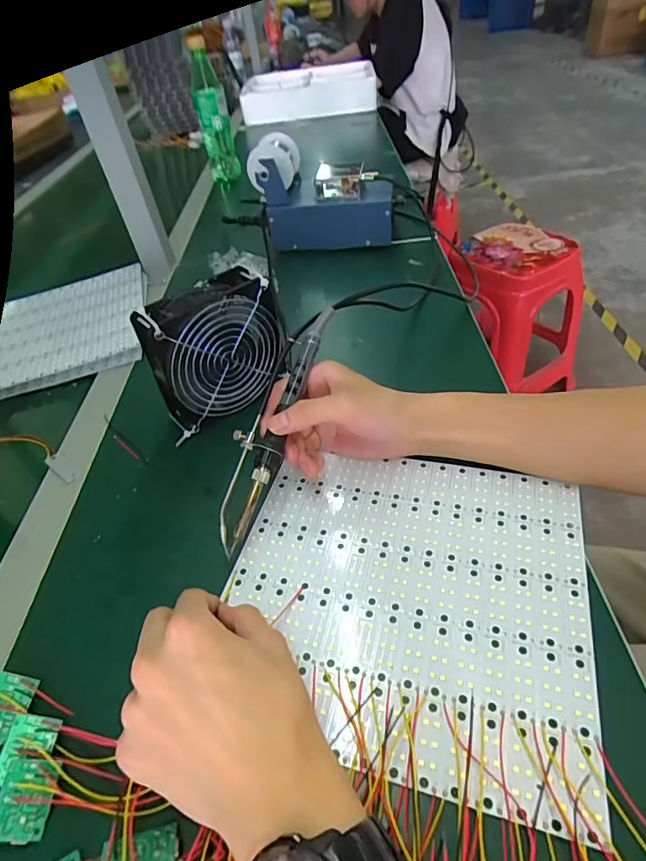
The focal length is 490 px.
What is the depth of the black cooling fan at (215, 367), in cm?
45.0
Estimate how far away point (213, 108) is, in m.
0.891
